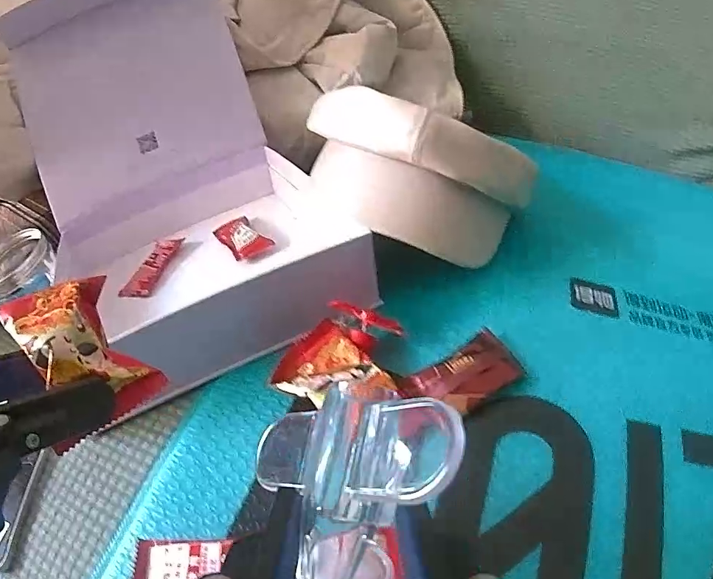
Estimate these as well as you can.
**Question:** Compute the norm of the vector from the teal mat at (684, 239) to the surface at (431, 541). [cm] Format: JSON
**Answer:** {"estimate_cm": 43.7}

**Question:** Now find how far the surface at (144, 61) is from the surface at (387, 330). [cm] Format: JSON
**Answer:** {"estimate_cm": 35.5}

**Question:** From the surface at (326, 31), how far is the surface at (498, 283) in cm? Format: JSON
**Answer:** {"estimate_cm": 37.4}

**Question:** Tell me by how much the surface at (326, 31) is farther from the camera than the surface at (144, 61). [cm] Format: JSON
**Answer:** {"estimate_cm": 10.9}

**Question:** Distance of the teal mat at (684, 239) from the lens in cm? Format: JSON
**Answer:** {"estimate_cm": 36.8}

**Question:** Need depth of the surface at (431, 541) from the camera. [cm] Format: JSON
**Answer:** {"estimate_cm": 8.4}

